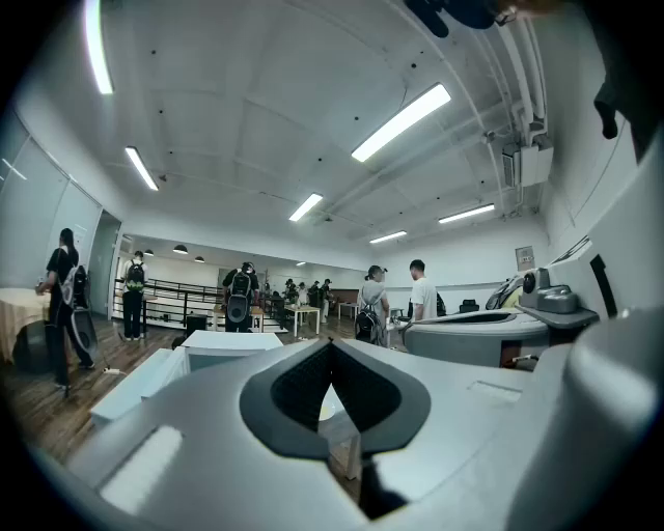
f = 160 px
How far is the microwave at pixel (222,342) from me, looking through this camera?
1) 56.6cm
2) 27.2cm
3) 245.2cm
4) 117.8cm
1

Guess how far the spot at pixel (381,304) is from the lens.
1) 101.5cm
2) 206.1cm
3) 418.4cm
2

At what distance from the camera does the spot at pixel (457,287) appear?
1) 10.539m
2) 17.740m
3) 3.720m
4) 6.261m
3

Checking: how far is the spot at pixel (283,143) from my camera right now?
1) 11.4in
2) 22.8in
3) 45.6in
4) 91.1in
4

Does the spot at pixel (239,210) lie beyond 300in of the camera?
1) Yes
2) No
2

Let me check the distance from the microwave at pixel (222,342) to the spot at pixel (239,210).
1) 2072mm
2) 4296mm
2

